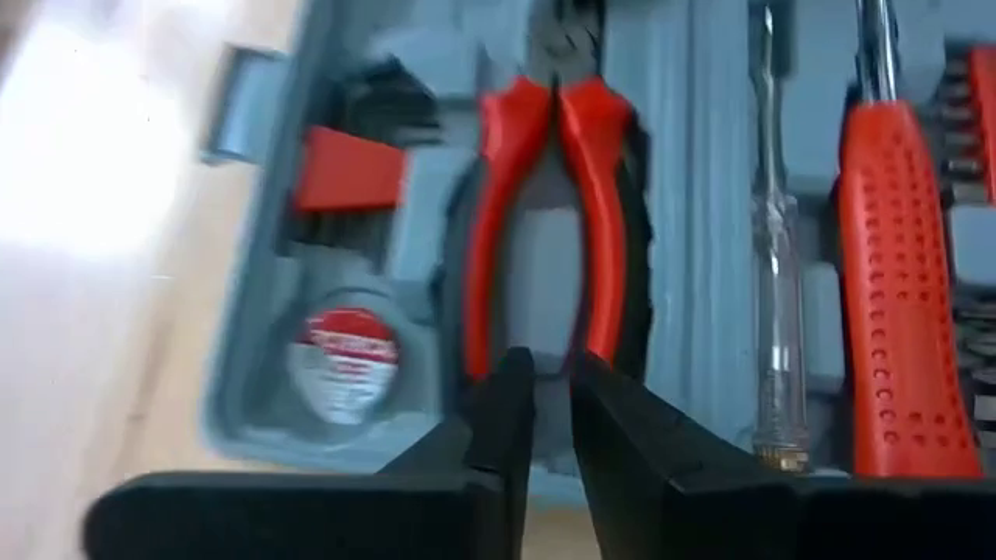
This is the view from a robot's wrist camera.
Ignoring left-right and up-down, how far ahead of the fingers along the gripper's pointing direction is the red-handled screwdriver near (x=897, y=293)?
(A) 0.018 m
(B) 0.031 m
(B) 0.031 m
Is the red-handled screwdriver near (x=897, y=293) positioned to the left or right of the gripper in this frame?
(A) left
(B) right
(B) right
